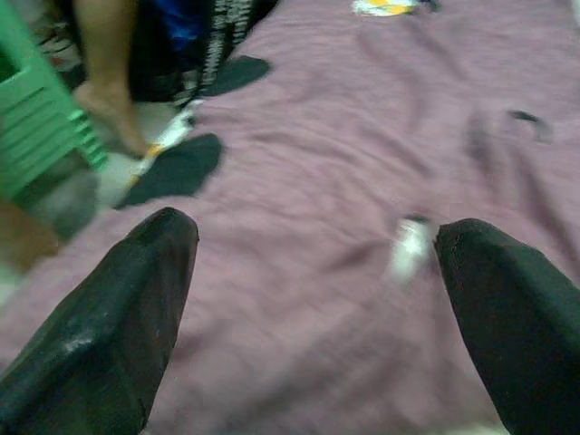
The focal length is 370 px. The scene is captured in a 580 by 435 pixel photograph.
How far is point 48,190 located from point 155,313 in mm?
991

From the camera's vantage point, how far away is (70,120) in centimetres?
85.6

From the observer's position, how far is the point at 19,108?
775mm

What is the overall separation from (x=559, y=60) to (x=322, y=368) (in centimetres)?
43.9

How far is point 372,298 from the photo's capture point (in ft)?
0.575

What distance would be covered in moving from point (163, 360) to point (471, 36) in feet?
1.693

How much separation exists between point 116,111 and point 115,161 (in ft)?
0.489

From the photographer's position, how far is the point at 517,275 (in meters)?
0.068

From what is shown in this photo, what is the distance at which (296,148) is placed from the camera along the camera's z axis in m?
0.300

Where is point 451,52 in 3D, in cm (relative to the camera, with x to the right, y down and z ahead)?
(18.5, -18.6, 42.2)

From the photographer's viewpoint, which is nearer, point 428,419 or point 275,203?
point 428,419

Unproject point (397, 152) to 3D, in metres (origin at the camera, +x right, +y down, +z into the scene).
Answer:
(0.085, -0.049, 0.293)

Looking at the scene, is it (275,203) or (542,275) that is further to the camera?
(275,203)

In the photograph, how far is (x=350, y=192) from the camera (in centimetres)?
26.5

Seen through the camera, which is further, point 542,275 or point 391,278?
point 391,278

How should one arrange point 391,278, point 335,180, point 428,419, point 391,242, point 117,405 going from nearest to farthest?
point 117,405 < point 428,419 < point 391,278 < point 391,242 < point 335,180

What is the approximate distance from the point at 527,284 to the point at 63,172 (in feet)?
3.482

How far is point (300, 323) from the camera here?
0.573 feet

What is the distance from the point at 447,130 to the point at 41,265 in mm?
327

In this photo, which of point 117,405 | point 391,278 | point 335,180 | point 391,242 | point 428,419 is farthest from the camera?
point 335,180

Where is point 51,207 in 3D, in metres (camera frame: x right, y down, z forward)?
(-0.557, -0.016, 0.856)

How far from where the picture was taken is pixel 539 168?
0.223 m

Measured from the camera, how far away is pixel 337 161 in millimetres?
287
